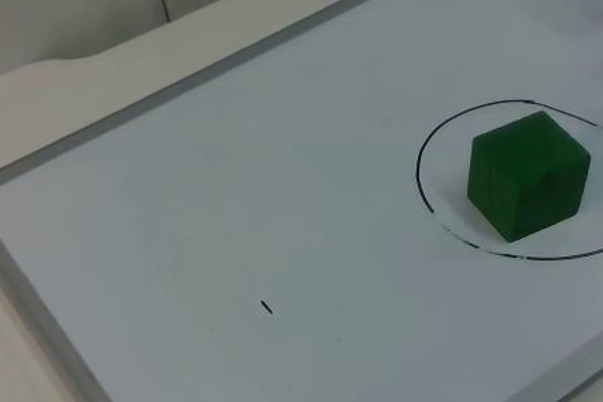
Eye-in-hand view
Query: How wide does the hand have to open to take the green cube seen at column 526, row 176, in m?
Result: 0.074 m
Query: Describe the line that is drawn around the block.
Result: a thin black curved line, faded in places
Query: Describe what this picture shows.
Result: A green cube sits inside a black hand-drawn loop on a white board with a grey border.
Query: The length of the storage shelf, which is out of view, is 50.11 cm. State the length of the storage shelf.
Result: 50.11 cm
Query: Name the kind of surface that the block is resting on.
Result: a flat white board
